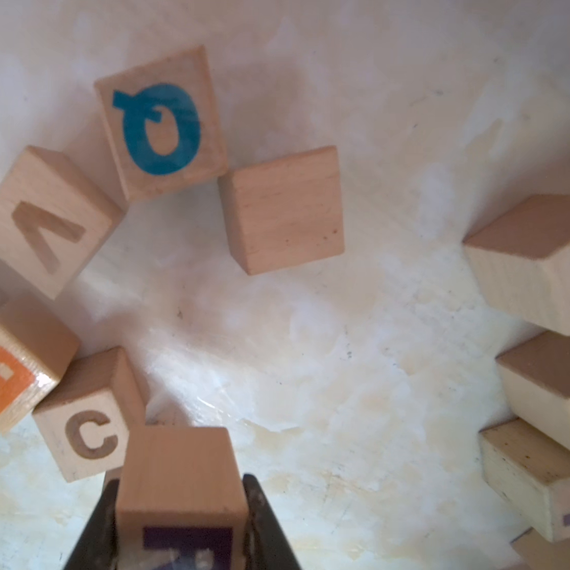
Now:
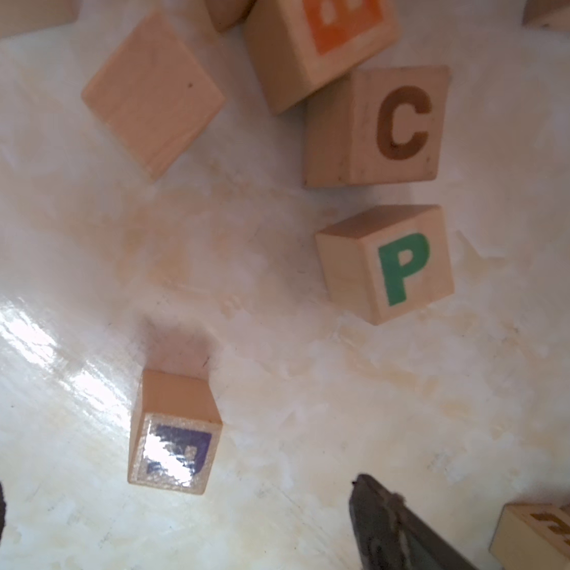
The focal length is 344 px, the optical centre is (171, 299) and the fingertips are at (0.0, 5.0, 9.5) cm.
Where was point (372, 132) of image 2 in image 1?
[67, 447]
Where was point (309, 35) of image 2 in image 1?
out of view
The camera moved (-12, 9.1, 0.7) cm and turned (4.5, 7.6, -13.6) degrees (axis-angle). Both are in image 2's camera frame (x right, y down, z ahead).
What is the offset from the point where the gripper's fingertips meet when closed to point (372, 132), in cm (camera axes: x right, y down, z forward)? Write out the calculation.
Same point in image 1: (67, 447)
Lens distortion: small
Without the rotation = (67, 447) rotated by (-4.5, -7.6, 13.6) degrees = (-29, 452)
Shift in x = -29 - 372 = -401 px
Pixels from centre = -29 - 171 = -200 px
Depth = (focal length * move right - pixels from centre * move ahead) / shift = (344 * (-12) - (-200) * 0.7) / (-401) = (-4128 - (-140)) / (-401) = -3988 / (-401) = 9.9 cm
Right of the camera ≈ 5.8 cm
Down from the camera ≈ -4.6 cm
From the fingertips = (right, down, depth) - fingertips = (5.8, -4.6, 9.9) - (0.0, 5.0, 9.5) = (5.8, -9.6, 0.4) cm
Would the fingertips close on that exact spot? no
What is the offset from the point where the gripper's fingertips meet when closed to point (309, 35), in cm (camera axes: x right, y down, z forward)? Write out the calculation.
Same point in image 1: out of view, so can't triangulate
Depth by eye ≈ 9.4 cm
Right of the camera ≈ 3.8 cm
Down from the camera ≈ -6.8 cm
From the fingertips = (right, down, depth) - fingertips = (3.8, -6.8, 9.4) - (0.0, 5.0, 9.5) = (3.8, -11.8, -0.1) cm
Would the fingertips close on that exact spot? no
